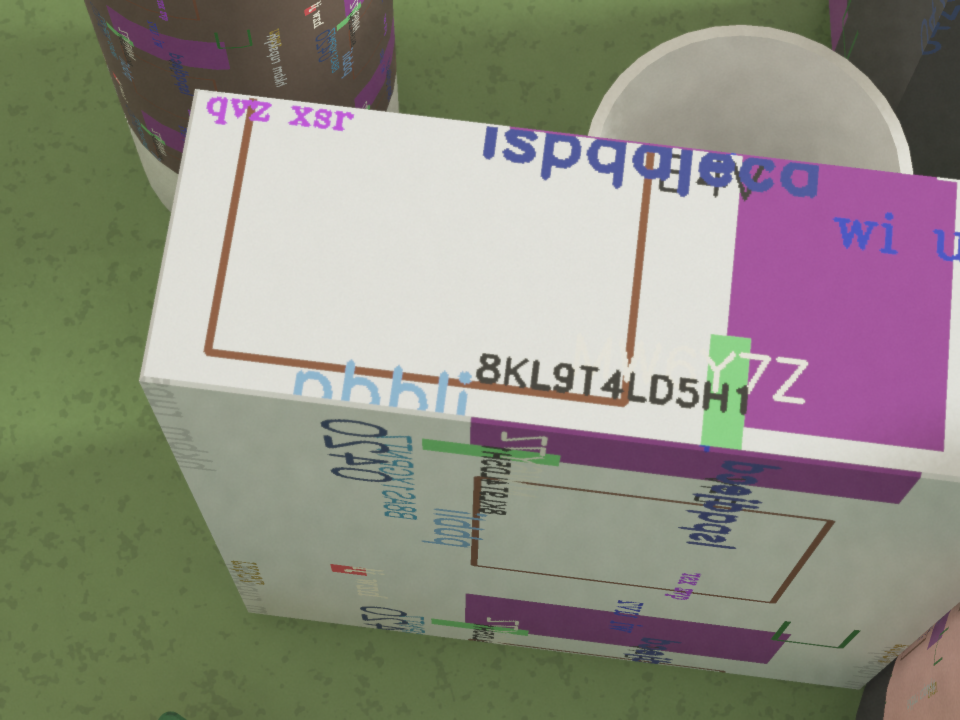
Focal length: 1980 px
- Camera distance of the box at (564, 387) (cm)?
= 34.4
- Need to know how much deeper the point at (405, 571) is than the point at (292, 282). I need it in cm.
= 10.9
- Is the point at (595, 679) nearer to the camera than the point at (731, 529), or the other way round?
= point at (731, 529)
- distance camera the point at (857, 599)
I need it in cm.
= 42.9
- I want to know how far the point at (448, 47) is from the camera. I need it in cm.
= 58.5
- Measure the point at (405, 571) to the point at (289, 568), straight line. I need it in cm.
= 3.1
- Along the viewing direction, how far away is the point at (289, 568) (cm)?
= 47.1
